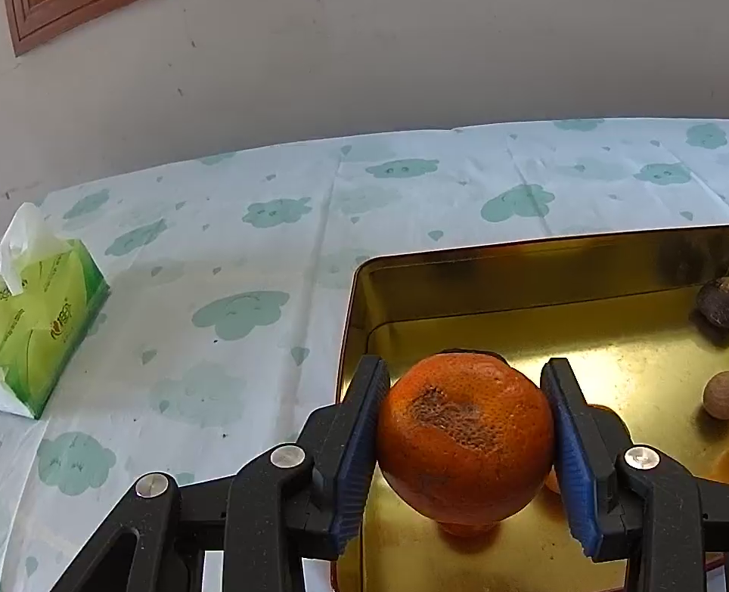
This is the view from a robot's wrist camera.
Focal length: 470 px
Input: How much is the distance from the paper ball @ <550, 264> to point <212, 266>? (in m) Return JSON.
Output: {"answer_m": null}
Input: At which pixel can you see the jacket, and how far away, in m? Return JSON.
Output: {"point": null, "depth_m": null}
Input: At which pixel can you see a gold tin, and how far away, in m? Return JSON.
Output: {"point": [541, 258], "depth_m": 0.239}
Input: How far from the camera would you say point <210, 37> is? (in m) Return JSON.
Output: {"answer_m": 0.549}
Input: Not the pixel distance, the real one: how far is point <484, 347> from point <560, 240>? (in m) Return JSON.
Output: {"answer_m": 0.072}
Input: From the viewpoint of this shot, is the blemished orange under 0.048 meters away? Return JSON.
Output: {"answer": false}
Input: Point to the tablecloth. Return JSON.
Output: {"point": [218, 266]}
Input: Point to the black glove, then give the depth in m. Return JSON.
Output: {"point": null, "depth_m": null}
